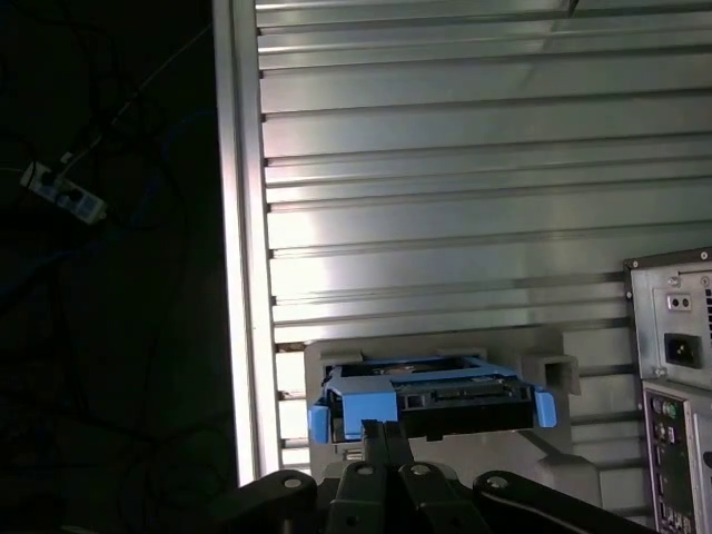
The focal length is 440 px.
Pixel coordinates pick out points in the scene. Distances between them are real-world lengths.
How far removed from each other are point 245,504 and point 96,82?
1426 mm

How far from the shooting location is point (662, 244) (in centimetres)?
37.7

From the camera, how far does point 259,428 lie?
0.365 meters

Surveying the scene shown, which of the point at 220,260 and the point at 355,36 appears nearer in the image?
the point at 355,36

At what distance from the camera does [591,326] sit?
14.63 inches

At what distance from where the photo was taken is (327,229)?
14.68 inches

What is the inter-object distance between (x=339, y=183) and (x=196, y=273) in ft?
2.971

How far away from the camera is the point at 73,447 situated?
1.140 metres

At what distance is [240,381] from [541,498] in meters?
0.300

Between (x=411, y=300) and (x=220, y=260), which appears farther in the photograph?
(x=220, y=260)

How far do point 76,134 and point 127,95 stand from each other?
173mm

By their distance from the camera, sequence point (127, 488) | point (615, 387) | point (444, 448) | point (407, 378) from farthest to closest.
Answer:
1. point (127, 488)
2. point (615, 387)
3. point (444, 448)
4. point (407, 378)

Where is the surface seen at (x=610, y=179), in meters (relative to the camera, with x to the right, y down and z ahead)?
(0.221, -0.081, 0.380)

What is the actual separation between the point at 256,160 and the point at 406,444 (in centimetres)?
29.7

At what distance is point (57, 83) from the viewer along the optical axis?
1.191 m

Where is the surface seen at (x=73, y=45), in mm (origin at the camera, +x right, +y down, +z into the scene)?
(-783, -633, 1207)

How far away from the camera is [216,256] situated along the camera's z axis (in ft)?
3.880

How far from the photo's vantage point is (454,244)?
1.226 feet

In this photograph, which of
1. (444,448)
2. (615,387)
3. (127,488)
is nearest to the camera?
(444,448)

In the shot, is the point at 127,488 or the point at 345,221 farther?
the point at 127,488

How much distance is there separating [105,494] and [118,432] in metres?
0.166

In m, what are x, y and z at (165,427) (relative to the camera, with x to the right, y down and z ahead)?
(-0.503, 0.408, 1.152)

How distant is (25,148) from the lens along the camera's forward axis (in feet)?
3.823
